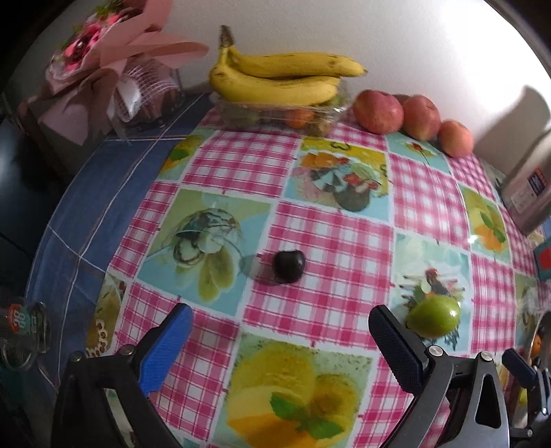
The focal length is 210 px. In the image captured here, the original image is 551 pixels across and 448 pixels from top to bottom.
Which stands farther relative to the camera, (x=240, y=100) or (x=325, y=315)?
(x=240, y=100)

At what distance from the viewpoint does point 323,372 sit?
145 millimetres

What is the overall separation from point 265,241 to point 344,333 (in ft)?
0.35

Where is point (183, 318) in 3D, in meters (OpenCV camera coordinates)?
(-0.050, 0.039, 0.096)

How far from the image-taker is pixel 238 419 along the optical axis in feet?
0.42

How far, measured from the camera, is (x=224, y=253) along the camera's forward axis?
7.49 inches

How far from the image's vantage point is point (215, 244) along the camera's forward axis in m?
0.19

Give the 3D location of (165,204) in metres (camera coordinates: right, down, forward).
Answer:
(-0.132, -0.044, 0.216)

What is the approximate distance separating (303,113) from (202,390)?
0.32 m

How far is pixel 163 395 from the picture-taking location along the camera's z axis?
13.2 cm

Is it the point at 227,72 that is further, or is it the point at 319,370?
the point at 227,72

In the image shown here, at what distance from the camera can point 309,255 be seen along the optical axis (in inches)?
7.39

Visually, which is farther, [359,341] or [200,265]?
[200,265]

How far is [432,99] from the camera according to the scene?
0.758 feet

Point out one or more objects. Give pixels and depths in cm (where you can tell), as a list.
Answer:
- wrapped bouquet (103, 69)
- green fruit (435, 316): 13.0 cm
- glass (21, 331)
- dark cherry-like fruit (288, 266): 16.3 cm

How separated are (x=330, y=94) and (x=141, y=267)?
299 millimetres

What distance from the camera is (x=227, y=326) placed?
0.530 ft

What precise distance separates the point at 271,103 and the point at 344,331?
10.07 inches
